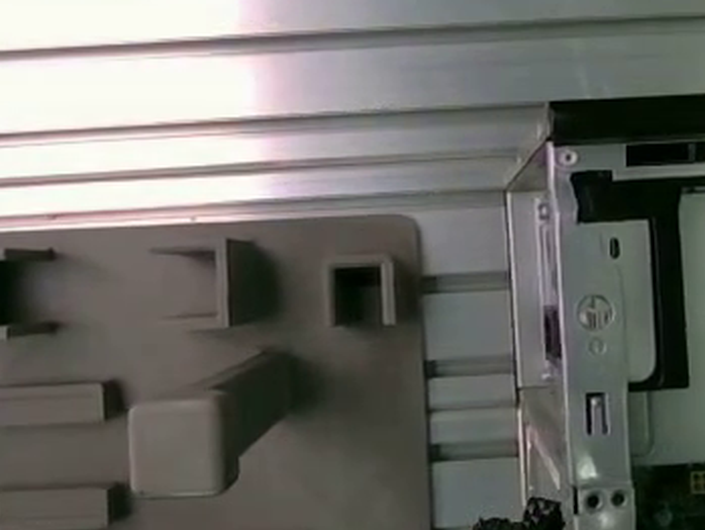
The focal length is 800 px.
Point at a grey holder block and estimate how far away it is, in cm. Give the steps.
Location: (188, 437)
Edge pixels: (193, 387), (233, 482)
Size in the image = √((233 − 193)² + (482 − 387)²) = 103 px
Real size ≈ 3.1 cm
Depth = focal length × real size / size in the image = 800 × 3.1 / 103 = 24.1 cm
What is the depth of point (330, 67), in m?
0.384
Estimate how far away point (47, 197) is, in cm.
38.0
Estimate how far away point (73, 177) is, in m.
0.382
